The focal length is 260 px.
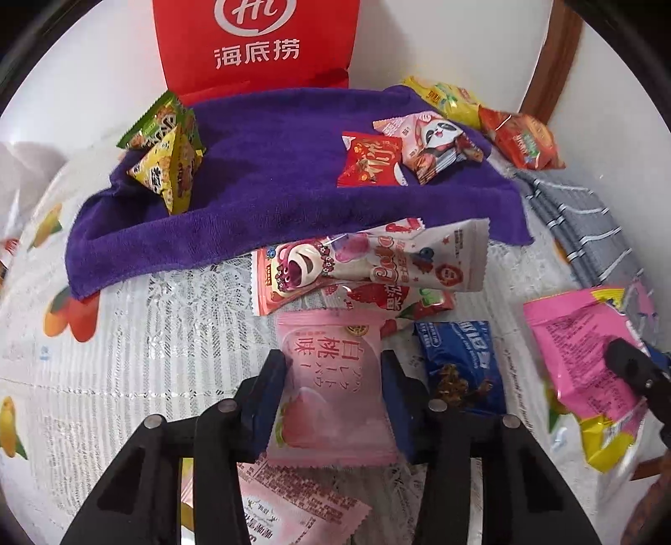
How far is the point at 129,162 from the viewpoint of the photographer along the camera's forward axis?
155 millimetres

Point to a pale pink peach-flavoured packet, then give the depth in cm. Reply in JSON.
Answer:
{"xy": [331, 415], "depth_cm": 10.0}

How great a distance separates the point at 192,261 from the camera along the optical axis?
137 millimetres

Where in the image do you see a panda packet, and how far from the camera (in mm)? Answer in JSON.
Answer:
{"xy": [432, 143], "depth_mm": 171}

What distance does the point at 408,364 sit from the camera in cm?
13.1

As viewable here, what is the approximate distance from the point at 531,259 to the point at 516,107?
0.52m

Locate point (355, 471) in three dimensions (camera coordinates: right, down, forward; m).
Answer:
(0.011, 0.086, 0.101)

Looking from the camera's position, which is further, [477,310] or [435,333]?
[477,310]

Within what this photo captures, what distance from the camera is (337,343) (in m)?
0.11

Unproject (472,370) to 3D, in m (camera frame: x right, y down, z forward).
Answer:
(0.073, 0.041, 0.116)

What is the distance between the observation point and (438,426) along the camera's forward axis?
6.5 centimetres

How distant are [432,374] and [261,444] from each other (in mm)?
88

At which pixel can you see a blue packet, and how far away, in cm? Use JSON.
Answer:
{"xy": [461, 361], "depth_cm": 11.9}

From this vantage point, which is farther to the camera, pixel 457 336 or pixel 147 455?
pixel 457 336

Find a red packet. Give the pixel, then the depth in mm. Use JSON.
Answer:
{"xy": [369, 159], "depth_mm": 183}

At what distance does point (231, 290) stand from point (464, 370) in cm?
13.5

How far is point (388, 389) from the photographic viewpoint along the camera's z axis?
3.74 inches

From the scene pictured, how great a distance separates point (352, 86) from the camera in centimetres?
33.1

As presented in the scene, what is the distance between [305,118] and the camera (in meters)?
0.24

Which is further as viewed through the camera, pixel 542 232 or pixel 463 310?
pixel 542 232

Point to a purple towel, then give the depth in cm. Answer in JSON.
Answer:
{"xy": [273, 176], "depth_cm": 18.7}

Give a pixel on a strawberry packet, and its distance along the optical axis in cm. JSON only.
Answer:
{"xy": [399, 302], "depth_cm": 13.4}

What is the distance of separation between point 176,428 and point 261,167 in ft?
0.64
